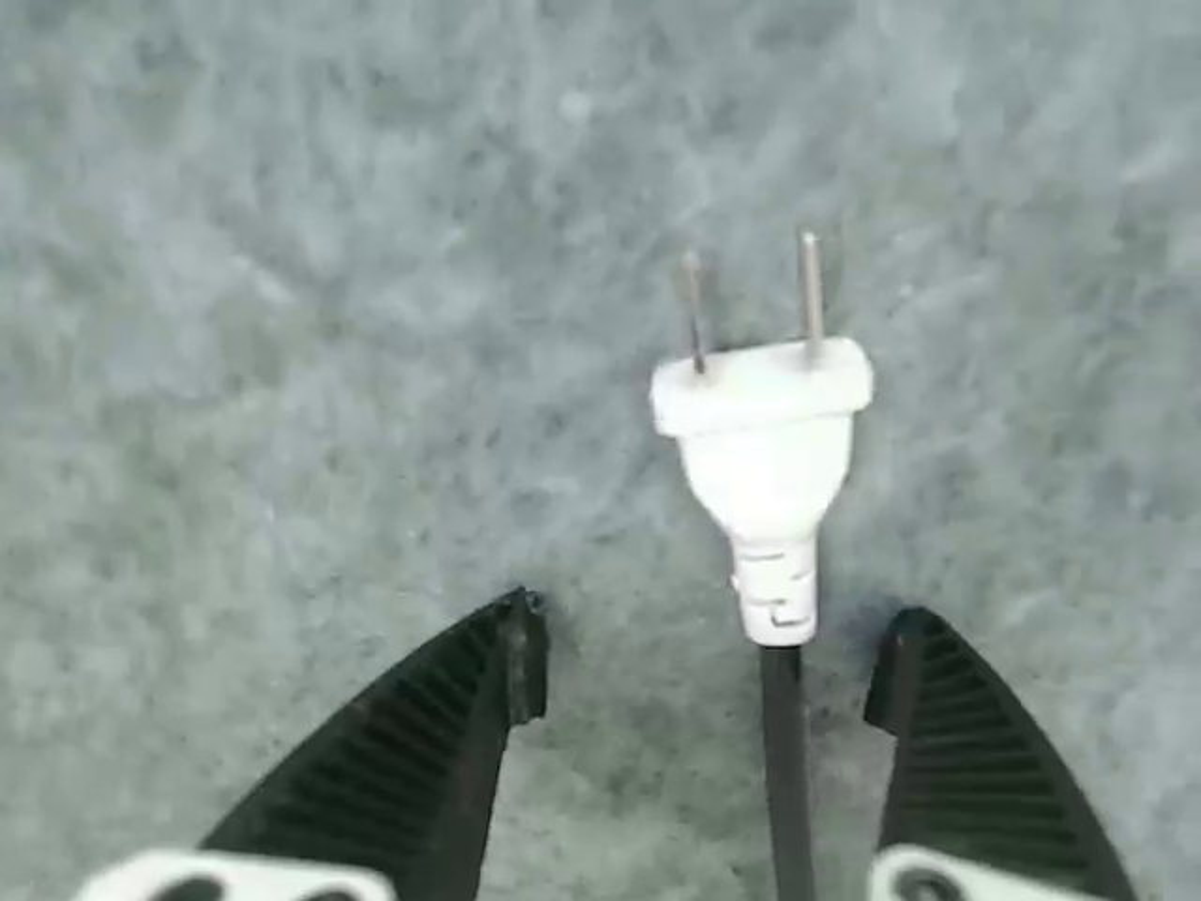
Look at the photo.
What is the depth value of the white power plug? 11.3 cm
